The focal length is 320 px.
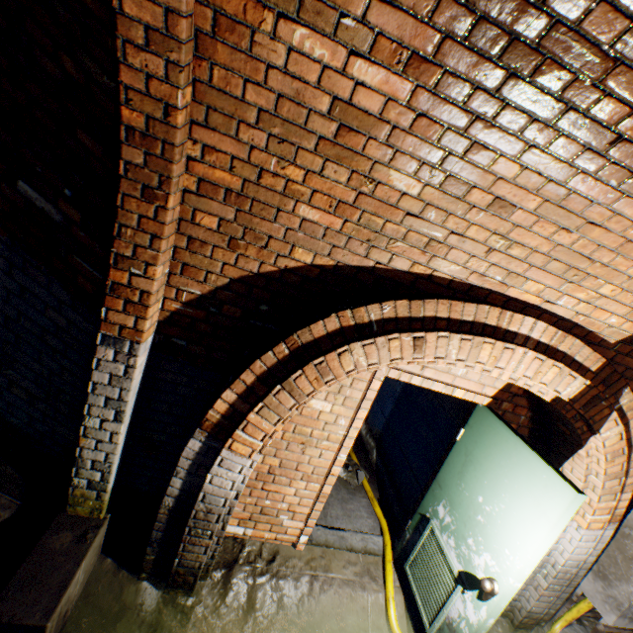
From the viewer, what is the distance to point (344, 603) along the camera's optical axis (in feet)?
9.77

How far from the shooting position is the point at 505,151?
5.07 ft

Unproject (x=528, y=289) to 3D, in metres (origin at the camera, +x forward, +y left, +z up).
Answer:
(2.20, -1.47, 0.19)

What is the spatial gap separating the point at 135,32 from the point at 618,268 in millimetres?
2877

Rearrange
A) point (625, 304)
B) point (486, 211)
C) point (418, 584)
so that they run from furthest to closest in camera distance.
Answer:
1. point (418, 584)
2. point (625, 304)
3. point (486, 211)

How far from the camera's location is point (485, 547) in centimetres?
252

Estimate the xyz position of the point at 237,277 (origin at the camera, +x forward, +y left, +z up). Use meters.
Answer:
(2.14, 0.53, 0.26)

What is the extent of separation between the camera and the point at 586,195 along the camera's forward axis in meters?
1.67

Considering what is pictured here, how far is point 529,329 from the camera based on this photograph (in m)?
2.28

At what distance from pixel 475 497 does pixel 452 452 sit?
0.47 m

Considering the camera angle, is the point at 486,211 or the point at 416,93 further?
the point at 486,211

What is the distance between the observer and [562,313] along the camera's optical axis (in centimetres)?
232

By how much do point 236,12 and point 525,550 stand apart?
138 inches

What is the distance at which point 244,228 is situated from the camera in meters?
1.97

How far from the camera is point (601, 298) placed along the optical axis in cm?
221

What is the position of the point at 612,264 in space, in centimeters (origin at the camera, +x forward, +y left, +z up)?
(200, -187, 33)

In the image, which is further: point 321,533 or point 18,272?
point 321,533

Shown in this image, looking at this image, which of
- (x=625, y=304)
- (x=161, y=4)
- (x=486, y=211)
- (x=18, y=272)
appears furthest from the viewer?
(x=625, y=304)

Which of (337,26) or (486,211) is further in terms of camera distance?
(486,211)

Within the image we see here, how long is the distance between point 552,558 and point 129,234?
4674mm

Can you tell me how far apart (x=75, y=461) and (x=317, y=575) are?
2421 mm

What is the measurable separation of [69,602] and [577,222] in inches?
158

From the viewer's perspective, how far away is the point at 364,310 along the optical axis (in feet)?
6.85
